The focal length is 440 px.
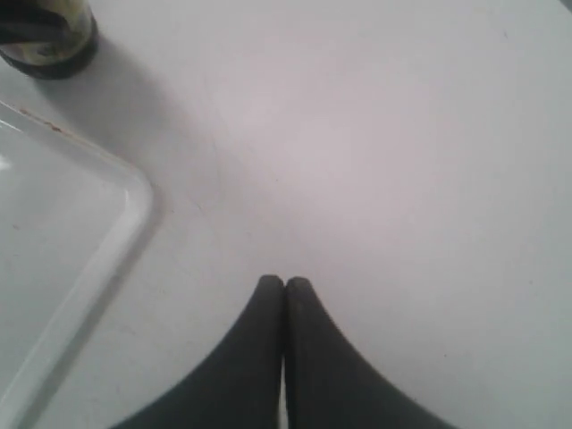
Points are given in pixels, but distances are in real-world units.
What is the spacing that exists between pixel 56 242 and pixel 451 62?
1.133 ft

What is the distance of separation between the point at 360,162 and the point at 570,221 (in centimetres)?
18.8

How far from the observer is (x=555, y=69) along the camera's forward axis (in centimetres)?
40.2

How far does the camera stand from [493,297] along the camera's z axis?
0.35 metres

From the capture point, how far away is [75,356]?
0.30 m

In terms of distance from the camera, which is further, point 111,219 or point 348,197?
point 348,197

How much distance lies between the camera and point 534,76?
39.7cm

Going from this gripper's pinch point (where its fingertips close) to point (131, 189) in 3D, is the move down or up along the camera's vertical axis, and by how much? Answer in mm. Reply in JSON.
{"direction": "up", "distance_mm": 36}

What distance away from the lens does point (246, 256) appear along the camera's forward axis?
327 millimetres

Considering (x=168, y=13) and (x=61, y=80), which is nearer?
(x=61, y=80)

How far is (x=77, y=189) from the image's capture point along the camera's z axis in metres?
0.31

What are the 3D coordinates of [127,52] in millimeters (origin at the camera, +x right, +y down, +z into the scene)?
(-121, -110, 340)

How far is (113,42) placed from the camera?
13.38 inches

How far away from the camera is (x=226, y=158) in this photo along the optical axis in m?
0.34

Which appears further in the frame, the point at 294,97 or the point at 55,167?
the point at 294,97

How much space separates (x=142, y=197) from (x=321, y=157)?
0.14m

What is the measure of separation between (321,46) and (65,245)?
0.25m

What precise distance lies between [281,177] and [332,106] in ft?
0.24

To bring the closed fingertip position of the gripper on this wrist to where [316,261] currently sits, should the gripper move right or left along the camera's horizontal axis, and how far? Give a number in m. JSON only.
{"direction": "right", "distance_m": 0.025}

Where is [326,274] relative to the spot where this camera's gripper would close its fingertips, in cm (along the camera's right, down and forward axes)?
(3.2, 2.8, 21.4)

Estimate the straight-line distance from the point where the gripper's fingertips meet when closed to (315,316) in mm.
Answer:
28

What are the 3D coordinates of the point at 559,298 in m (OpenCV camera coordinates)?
(0.224, 0.083, 0.362)

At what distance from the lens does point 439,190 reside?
0.36 metres

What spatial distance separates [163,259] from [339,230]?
13.3cm

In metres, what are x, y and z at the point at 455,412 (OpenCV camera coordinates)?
(0.127, 0.161, 0.331)
